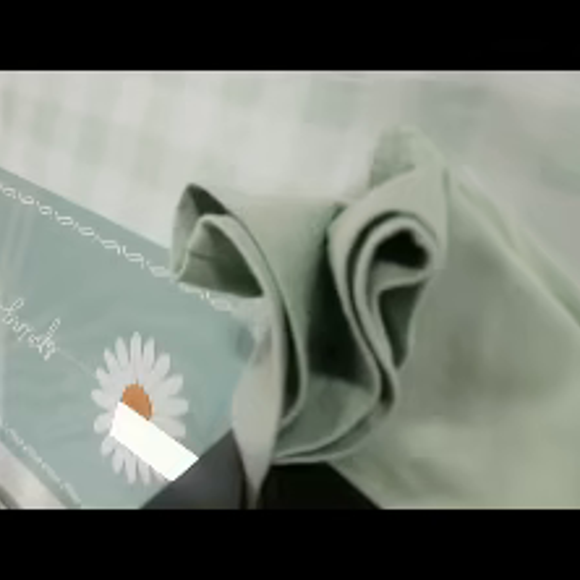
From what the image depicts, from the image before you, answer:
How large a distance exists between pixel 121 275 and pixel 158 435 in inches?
5.56

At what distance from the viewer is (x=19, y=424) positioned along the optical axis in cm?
60.4

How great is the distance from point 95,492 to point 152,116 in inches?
13.26

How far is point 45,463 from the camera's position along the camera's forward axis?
576 millimetres

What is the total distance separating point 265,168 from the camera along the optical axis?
1.394 feet

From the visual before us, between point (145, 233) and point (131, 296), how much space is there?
5.5 cm

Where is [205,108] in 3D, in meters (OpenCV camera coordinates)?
(-0.065, -0.138, 0.462)

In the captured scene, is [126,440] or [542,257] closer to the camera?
[542,257]

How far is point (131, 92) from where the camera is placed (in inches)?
20.19

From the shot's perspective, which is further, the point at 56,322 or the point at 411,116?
the point at 56,322

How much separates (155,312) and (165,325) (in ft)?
0.05

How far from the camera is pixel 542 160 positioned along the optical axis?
32.2cm

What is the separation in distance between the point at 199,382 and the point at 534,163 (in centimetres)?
27.2

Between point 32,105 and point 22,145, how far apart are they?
0.04m

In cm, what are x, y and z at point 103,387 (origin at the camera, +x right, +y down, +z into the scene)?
(-16.8, 8.8, 52.6)

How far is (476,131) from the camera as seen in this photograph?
1.115 ft

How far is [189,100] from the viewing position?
47.2cm

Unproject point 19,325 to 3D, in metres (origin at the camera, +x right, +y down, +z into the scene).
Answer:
(-0.281, 0.036, 0.606)

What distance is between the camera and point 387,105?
0.37 metres

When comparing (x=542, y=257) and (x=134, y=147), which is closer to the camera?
(x=542, y=257)

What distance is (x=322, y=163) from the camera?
396mm
